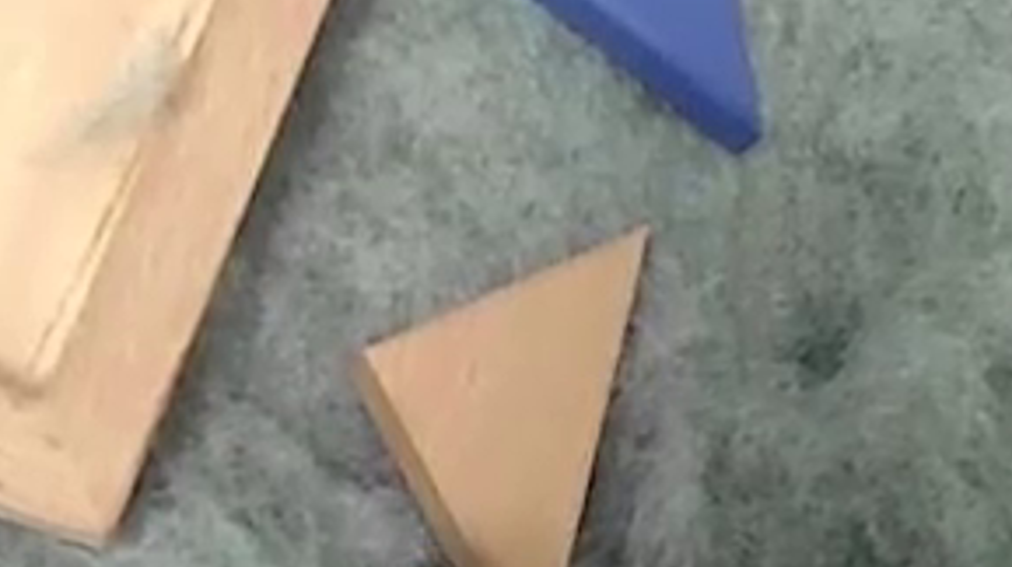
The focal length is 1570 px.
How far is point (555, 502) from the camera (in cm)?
15.5
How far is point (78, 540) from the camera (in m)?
0.144
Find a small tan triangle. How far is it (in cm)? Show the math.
Pixel: (491, 397)
Edge pixels: (363, 359), (604, 418)
Size in the image = sqrt((604 - 363)^2 + (418 - 359)^2) = 248 px
Real size ≈ 2.5 cm
Depth = focal length * real size / size in the image = 1570 * 2.5 / 248 = 15.8 cm
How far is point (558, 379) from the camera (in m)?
0.157
